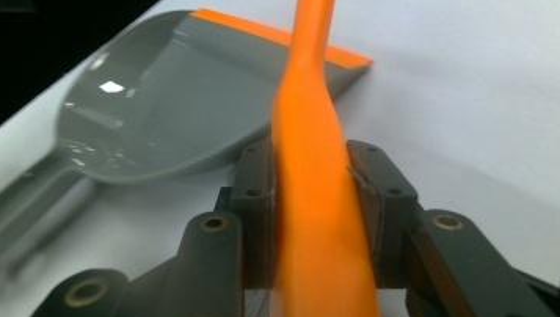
For this image, determine the depth of the surface at (477, 178).
1: 23.4 cm
2: 13.4 cm
3: 40.9 cm
Answer: 2: 13.4 cm
Distance of the surface at (438, 174) from camera < 30 cm?
1: Yes
2: No
Answer: 1: Yes
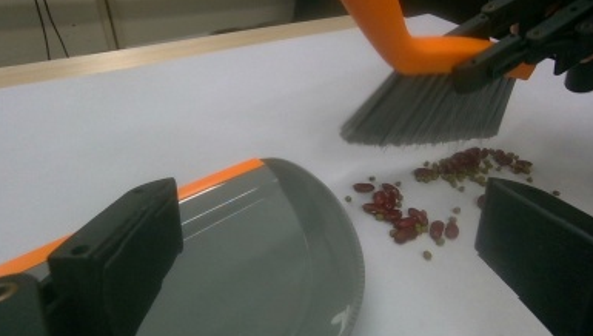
For this image, determine the depth of the surface at (584, 111).
1: 24.3 cm
2: 66.4 cm
3: 40.1 cm
Answer: 3: 40.1 cm
Distance of the surface at (581, 70) from camera < 10 cm?
1: Yes
2: No
Answer: 2: No
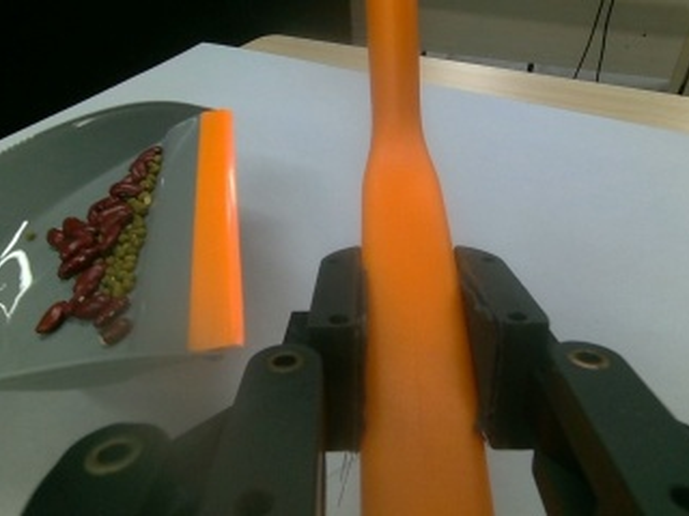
For this image, determine the depth of the surface at (395, 228).
1: 12.0 cm
2: 6.0 cm
Answer: 1: 12.0 cm
Distance of the surface at (453, 276) from camera < 20 cm?
1: No
2: Yes
Answer: 2: Yes
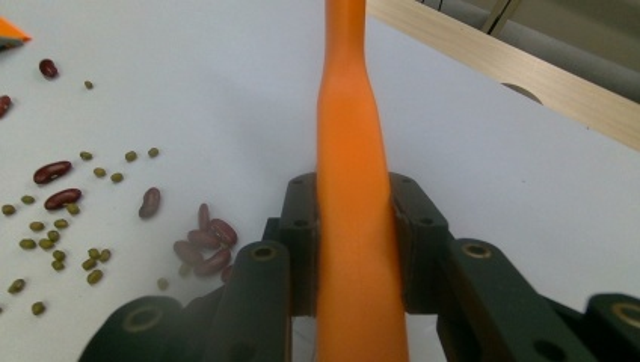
For this image, determine the depth of the surface at (571, 201).
1: 19.7 cm
2: 42.7 cm
3: 9.1 cm
Answer: 1: 19.7 cm
Distance of the surface at (559, 169) from camera < 44 cm?
1: No
2: Yes
Answer: 2: Yes
